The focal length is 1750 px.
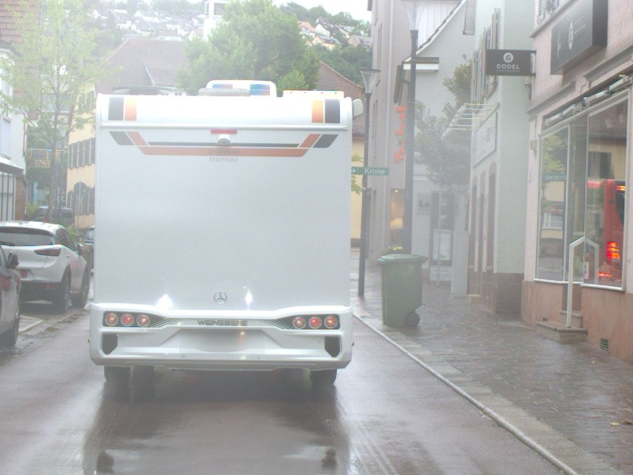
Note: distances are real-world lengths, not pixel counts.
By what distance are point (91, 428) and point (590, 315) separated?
9556 millimetres

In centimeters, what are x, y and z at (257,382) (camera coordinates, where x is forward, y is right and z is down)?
(1454, -49, 120)

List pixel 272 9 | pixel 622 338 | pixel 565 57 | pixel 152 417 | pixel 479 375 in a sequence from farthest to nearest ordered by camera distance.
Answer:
1. pixel 272 9
2. pixel 565 57
3. pixel 622 338
4. pixel 479 375
5. pixel 152 417

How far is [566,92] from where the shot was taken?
84.3ft

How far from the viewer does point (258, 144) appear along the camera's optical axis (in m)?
14.6

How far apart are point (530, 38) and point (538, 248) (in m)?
3.73

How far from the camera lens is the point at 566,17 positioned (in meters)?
25.9

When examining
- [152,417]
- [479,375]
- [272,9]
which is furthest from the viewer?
[272,9]

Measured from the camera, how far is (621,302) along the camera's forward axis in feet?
67.0

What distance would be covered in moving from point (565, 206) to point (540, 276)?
1601mm

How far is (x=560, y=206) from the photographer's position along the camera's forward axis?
2657 centimetres

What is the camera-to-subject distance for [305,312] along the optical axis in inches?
574

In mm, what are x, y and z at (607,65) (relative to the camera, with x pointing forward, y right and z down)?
(22258, 3677, -2155)

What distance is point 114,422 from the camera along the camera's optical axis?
567 inches

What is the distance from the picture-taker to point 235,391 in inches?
574

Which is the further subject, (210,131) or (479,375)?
(479,375)

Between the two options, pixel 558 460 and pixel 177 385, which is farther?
pixel 177 385

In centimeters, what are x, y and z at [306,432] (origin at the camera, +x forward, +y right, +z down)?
(1454, -8, 161)

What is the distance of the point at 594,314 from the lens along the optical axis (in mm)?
21970

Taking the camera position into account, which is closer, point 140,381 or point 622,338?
point 140,381

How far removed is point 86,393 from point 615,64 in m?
9.00

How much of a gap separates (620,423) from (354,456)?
7.65ft

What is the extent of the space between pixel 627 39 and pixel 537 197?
417 inches
